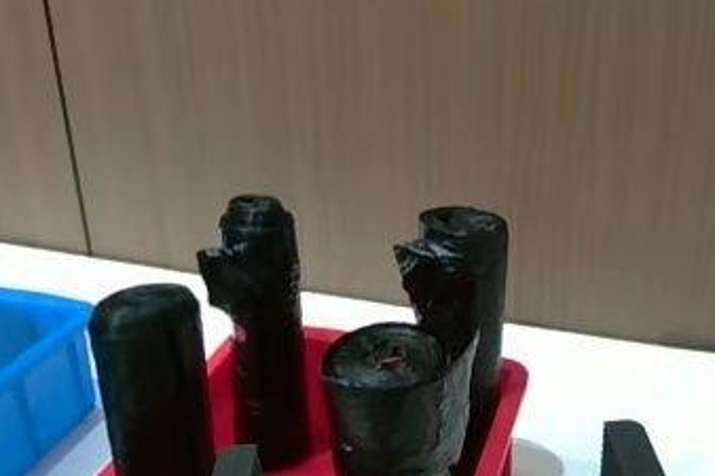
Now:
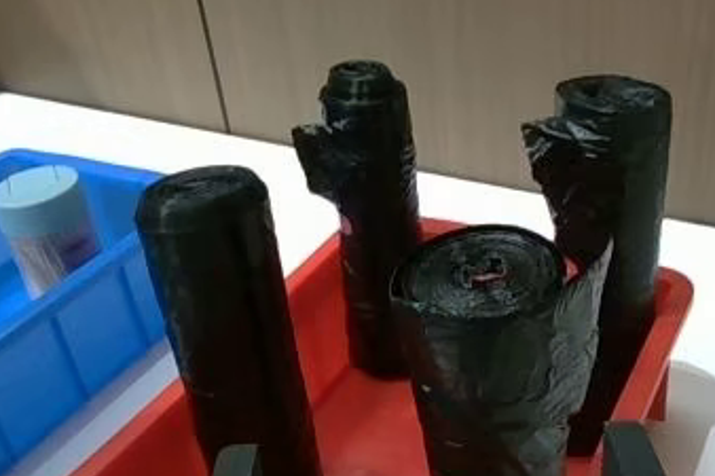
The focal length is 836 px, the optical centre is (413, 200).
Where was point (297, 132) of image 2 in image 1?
[201, 255]
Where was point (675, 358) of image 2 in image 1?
[515, 433]
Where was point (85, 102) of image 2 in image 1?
out of view
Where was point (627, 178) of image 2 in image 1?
[476, 286]
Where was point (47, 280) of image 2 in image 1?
out of view
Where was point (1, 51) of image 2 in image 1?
out of view
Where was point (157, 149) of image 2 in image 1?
[17, 272]
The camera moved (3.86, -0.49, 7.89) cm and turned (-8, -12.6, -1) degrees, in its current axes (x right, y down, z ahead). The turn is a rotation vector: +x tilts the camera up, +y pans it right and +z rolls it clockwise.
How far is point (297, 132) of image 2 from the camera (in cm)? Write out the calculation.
Match in image 1: (201, 255)
Lens distortion: small
With the camera's turn undone = (201, 255) rotated by (8, 12.6, 1) degrees = (390, 136)
Shift in x = 390 − 297 = 93 px
Pixels from centre = 390 − 413 = -23 px
Depth = (focal length × move right − pixels from centre × move ahead) / shift = (836 × 3.86 − (-23) × 7.89) / 93 = (3226.96 − (-181.47)) / 93 = 3408.43 / 93 = 36.6 cm
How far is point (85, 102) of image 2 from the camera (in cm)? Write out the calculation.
Match in image 1: out of view, so can't triangulate
Depth by eye ≈ 81.8 cm
